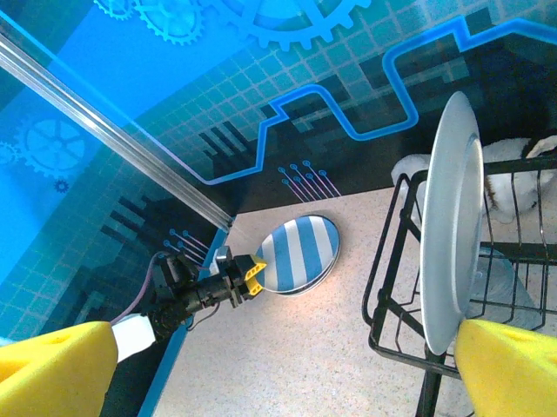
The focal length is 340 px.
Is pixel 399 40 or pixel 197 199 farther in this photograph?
pixel 197 199

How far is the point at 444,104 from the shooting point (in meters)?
0.535

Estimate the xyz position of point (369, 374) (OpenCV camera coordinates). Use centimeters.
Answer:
(14.3, 26.0, 53.9)

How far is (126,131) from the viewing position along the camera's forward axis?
0.860 meters

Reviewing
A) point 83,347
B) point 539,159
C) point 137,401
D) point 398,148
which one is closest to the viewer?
point 83,347

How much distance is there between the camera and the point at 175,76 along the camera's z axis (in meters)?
0.658

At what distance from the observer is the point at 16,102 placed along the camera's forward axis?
28.50 inches

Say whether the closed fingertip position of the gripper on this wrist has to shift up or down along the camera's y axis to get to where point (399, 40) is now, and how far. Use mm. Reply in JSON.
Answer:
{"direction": "up", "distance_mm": 276}

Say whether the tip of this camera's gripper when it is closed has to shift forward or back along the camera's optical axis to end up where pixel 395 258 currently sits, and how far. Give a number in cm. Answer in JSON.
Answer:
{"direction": "forward", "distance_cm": 25.4}

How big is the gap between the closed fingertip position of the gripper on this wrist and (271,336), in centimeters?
65.1

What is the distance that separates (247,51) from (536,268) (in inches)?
21.61

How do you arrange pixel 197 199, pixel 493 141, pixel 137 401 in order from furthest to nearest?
pixel 197 199, pixel 137 401, pixel 493 141

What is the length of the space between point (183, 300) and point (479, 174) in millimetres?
527

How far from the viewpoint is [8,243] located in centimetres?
68.7

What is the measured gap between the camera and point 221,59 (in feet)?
1.947

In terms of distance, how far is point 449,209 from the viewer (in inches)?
8.17

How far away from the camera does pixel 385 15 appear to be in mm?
453

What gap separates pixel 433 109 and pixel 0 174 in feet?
2.756

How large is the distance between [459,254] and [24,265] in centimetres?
81.2

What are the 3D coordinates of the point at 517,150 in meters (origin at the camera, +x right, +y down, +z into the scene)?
(0.345, -0.089, 0.490)

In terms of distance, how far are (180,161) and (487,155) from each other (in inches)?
27.56

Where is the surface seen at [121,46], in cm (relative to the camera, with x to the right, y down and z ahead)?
(-29.8, -31.2, 63.5)

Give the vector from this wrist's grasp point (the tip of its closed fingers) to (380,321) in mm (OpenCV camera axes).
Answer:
(93, 69, 225)

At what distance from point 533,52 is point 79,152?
889 mm

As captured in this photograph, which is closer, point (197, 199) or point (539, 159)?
point (539, 159)

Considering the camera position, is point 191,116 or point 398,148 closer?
point 398,148

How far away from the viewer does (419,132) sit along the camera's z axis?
59.3 centimetres
